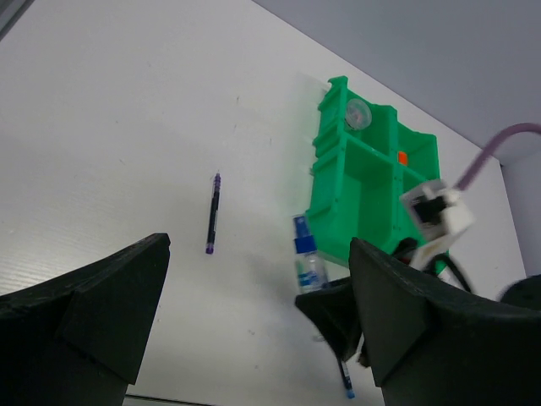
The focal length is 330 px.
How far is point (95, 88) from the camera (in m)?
0.429
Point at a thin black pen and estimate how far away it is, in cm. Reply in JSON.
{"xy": [213, 213], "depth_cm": 44.1}
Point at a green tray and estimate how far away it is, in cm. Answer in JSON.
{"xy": [338, 203], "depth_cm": 46.1}
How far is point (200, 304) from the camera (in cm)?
39.7
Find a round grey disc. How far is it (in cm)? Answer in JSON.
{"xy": [358, 112], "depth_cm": 60.3}
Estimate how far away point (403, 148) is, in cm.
70.8
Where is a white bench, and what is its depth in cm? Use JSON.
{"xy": [101, 127], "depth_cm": 41.4}
